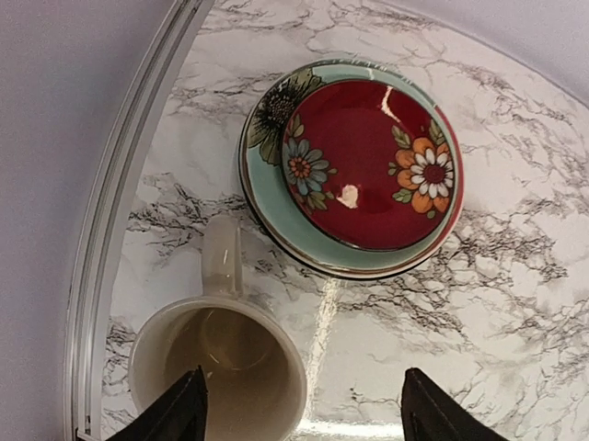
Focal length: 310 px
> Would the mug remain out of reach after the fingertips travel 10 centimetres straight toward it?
yes
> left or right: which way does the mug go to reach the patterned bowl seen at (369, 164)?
right
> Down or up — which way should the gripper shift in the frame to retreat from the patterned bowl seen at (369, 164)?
down
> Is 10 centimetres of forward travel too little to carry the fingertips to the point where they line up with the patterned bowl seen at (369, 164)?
yes
